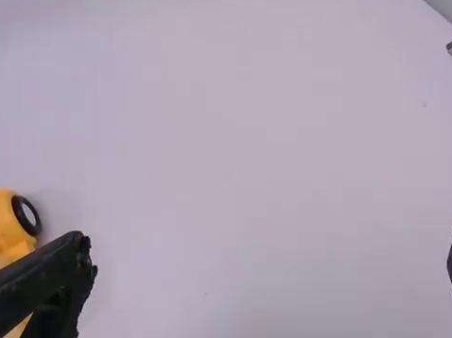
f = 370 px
In the left-right direction, how far is the black wheel seen at [26, 216] from the fingers, in cm? -> left by 15.3
What's the approach distance from the fingertips to the black wheel seen at [26, 216], in cm? Leave out the unit. -> 10.9
